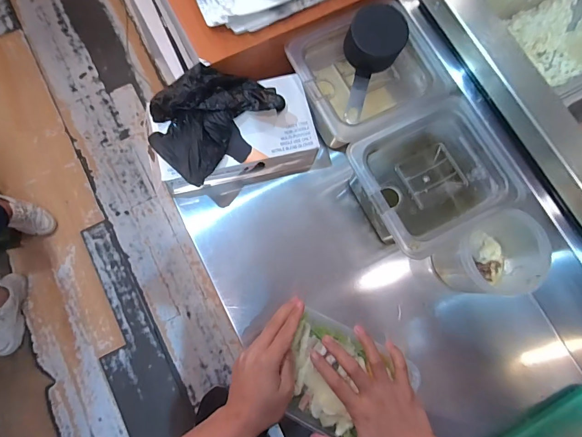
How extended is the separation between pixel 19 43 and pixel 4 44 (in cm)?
5.8

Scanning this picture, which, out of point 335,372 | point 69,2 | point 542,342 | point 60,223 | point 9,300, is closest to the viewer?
point 335,372

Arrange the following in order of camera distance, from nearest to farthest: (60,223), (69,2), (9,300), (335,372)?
(335,372), (9,300), (60,223), (69,2)

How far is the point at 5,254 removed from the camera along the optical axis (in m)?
1.186

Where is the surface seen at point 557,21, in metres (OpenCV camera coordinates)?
(0.391, -0.290, 0.544)

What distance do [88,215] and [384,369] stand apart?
1218 millimetres

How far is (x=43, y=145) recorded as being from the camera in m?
1.278

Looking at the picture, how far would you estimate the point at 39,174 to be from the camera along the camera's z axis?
125.7cm

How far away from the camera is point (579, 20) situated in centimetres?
56.0

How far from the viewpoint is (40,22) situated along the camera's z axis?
4.522 ft

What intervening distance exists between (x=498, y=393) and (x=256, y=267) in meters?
0.366

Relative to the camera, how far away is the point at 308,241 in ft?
1.742

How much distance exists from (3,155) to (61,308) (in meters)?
0.665

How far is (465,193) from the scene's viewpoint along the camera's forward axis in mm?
459

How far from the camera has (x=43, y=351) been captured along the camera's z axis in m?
1.115

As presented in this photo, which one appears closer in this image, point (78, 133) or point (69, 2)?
point (78, 133)

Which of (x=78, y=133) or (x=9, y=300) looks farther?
(x=78, y=133)

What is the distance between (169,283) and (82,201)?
1.529 ft

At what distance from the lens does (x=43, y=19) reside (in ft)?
4.527

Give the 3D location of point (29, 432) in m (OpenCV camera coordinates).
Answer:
(-0.856, 0.699, 1.044)

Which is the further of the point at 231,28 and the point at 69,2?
the point at 69,2

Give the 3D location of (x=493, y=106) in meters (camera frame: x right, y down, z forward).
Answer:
(0.236, -0.132, 0.428)

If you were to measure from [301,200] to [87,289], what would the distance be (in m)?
1.031
